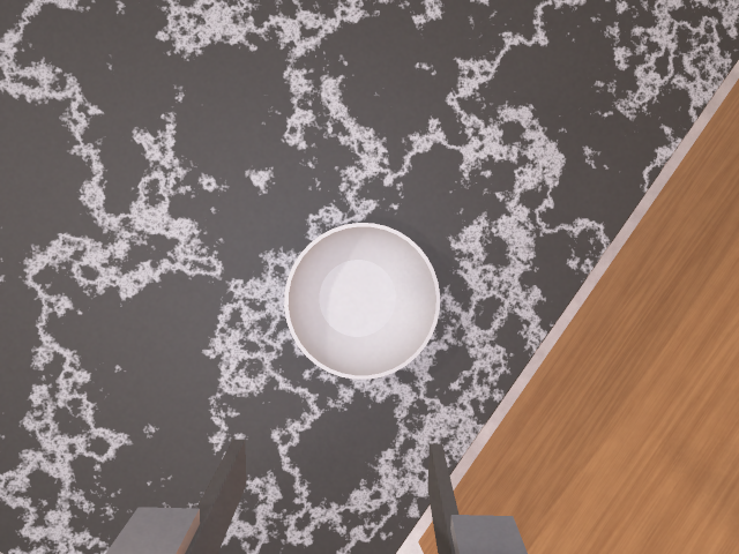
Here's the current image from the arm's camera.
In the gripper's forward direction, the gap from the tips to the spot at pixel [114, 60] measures 30 centimetres.
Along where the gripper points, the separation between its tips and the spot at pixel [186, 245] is 29 centimetres.
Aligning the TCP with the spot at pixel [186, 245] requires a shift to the left.
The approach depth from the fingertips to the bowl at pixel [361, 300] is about 30 centimetres.
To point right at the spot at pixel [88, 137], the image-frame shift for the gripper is up.
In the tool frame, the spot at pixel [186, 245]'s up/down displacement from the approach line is 3 centimetres up.
